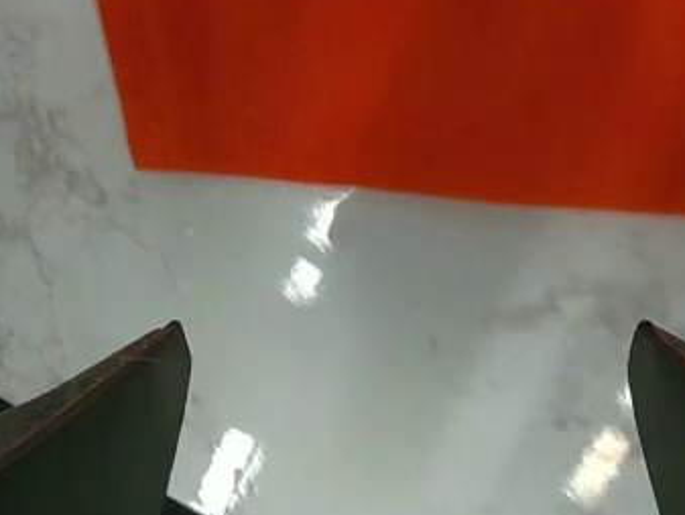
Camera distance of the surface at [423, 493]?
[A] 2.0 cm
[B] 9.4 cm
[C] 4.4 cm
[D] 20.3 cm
[D] 20.3 cm
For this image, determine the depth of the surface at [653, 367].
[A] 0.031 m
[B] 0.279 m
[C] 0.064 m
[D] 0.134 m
[D] 0.134 m
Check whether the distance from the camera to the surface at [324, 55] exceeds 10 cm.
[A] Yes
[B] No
[A] Yes
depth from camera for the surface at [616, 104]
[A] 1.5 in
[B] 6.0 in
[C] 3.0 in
[B] 6.0 in
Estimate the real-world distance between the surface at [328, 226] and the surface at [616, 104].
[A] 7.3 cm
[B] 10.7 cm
[A] 7.3 cm
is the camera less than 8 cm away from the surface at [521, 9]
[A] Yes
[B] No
[B] No
